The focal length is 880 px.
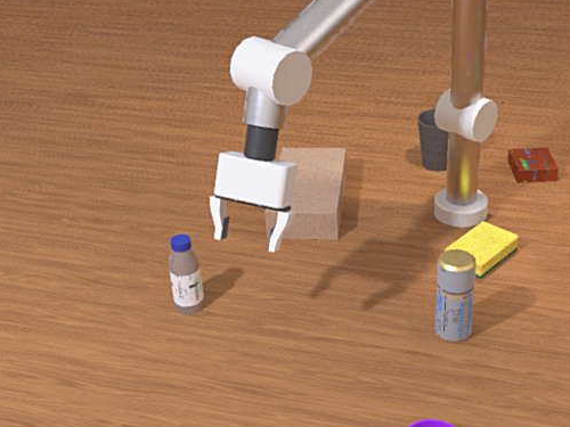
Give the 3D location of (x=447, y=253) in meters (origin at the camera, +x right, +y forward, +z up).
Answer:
(0.230, 1.229, -0.056)

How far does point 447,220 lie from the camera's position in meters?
1.524

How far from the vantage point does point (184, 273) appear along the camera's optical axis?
4.332ft

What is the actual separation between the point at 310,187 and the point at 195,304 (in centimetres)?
33.5

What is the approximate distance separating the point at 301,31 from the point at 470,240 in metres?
0.508

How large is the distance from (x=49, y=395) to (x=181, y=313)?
0.235 m

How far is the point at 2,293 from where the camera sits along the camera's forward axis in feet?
4.731

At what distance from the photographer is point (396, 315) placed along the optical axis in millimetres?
1329

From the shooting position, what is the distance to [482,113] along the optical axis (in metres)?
1.417

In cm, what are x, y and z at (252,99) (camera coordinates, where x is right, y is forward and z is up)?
(-4.1, 111.9, 14.5)

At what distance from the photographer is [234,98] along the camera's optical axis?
2039 millimetres

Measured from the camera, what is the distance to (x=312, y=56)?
113.4 cm

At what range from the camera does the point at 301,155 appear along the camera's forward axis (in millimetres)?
1668

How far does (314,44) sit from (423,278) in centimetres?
46.5
